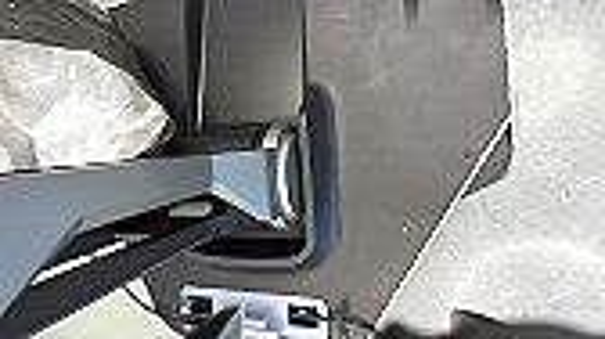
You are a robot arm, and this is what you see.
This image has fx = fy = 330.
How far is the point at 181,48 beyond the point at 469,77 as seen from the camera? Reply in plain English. The point at 181,48 is 13.0 centimetres farther back.
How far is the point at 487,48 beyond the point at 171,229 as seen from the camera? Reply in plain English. The point at 487,48 is 9.9 centimetres farther back.
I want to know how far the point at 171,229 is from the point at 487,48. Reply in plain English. ~36.5 centimetres
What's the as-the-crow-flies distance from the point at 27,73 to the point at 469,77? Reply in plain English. I get 43.7 centimetres.
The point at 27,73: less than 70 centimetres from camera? Yes.
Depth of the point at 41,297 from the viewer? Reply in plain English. It's 15.6 centimetres away.
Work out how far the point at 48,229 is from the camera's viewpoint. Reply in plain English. Looks like 14.8 centimetres.
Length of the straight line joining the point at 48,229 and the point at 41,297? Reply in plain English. They're about 3.7 centimetres apart.
